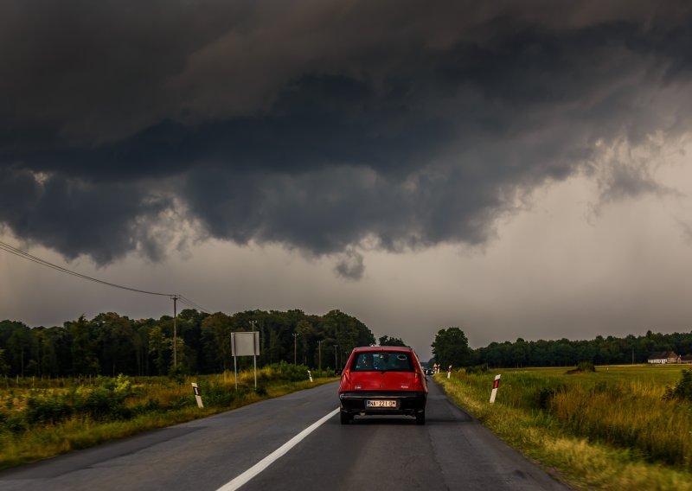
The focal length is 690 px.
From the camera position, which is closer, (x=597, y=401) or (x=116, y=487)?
(x=116, y=487)

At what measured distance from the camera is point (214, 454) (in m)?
10.1

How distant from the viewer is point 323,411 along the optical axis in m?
19.7

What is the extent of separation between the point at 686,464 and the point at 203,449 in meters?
6.84

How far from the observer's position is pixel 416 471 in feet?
27.2

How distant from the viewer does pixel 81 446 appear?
1206 centimetres

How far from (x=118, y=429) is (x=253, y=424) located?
2.94 m

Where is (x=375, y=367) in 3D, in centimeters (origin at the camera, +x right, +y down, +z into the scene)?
(65, 266, 1497)

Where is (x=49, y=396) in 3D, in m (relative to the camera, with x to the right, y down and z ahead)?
(-7.61, 3.88, 17.70)

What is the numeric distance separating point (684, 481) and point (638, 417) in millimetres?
5587

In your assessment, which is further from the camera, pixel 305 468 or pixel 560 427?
pixel 560 427

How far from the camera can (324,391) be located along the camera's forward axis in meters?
36.4

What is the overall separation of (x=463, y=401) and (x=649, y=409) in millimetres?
9490

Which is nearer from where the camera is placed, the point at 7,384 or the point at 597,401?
the point at 597,401

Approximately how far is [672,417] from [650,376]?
53.7 feet

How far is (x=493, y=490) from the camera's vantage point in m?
7.02

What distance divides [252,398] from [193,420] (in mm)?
9958

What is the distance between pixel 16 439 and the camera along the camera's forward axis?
12859 millimetres

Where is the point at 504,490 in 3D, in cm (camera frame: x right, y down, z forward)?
(162, 250, 704)

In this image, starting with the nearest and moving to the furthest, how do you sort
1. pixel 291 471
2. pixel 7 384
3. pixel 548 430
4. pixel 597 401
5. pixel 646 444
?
1. pixel 291 471
2. pixel 646 444
3. pixel 548 430
4. pixel 597 401
5. pixel 7 384

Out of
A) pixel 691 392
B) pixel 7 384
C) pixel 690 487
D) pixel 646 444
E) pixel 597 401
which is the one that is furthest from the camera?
pixel 7 384

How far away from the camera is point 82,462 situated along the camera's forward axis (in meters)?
9.74

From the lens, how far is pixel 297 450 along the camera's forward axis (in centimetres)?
1036
